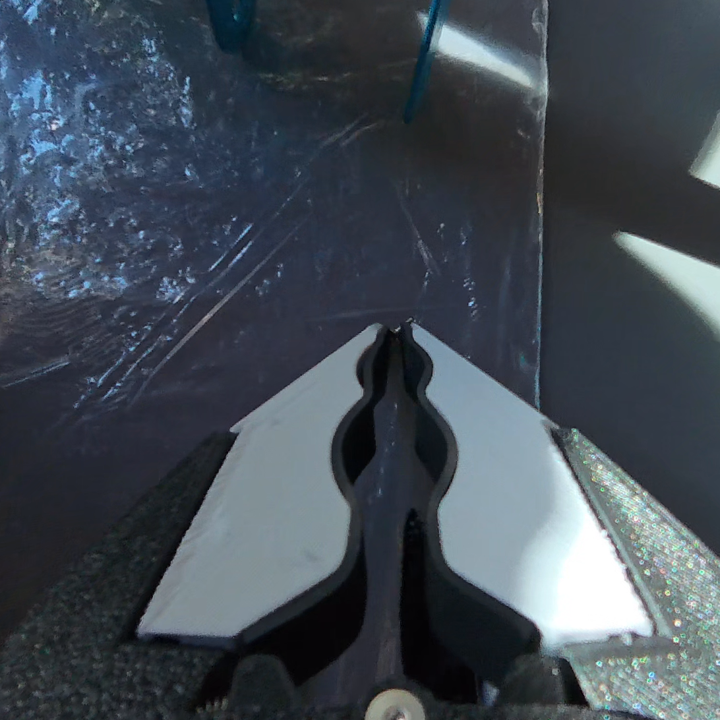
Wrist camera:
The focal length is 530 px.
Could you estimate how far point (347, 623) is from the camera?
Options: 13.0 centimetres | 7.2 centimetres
7.2 centimetres
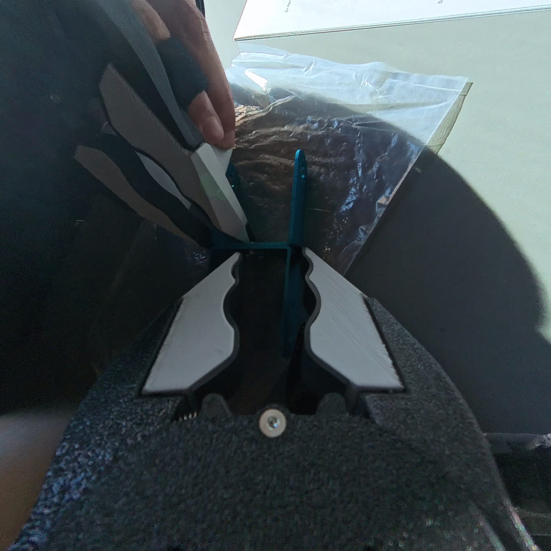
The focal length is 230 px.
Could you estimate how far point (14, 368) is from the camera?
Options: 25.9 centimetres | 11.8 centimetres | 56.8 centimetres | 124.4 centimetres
25.9 centimetres
